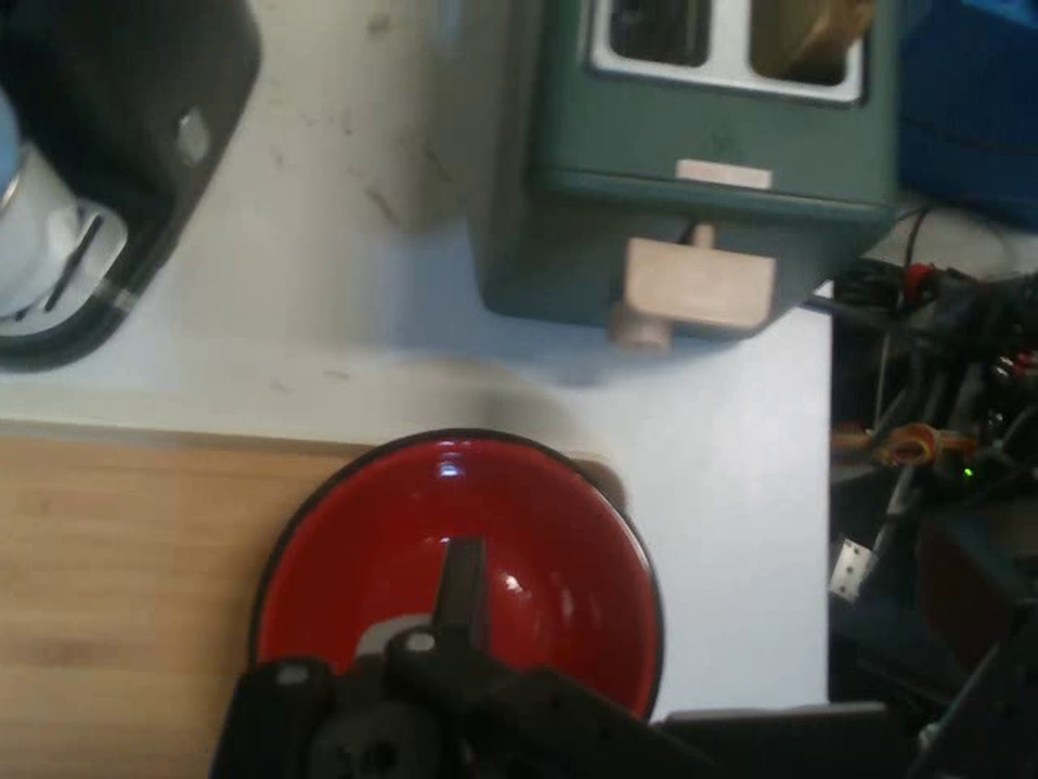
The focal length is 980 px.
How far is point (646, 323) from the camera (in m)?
0.387
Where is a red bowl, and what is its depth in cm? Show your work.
Pixel: (354, 563)
Opposite edges: (283, 534), (655, 586)
Size in pixels = √((655 − 283)² + (586 − 534)²) = 376 px
Actual size ≈ 14.4 cm
Distance from the camera = focal length × actual size / size in pixels = 980 × 14.4 / 376 = 37.5 cm
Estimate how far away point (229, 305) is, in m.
0.447
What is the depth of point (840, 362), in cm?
81.0
